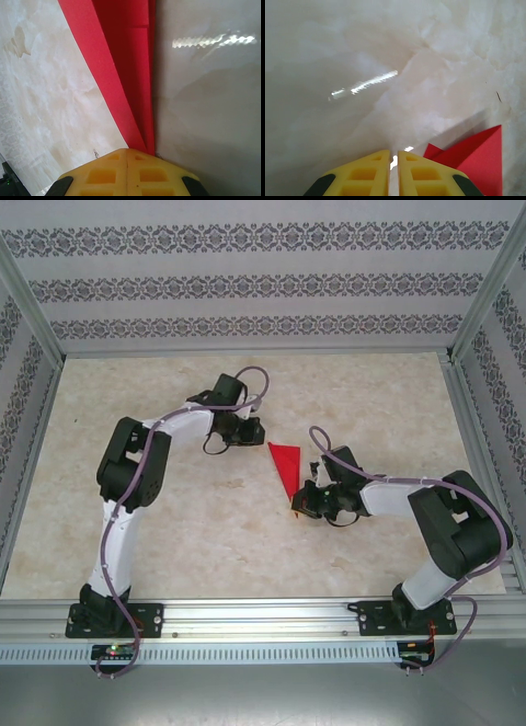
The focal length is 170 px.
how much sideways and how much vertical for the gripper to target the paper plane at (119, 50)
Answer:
0.1 inches to the left; 2.3 inches up
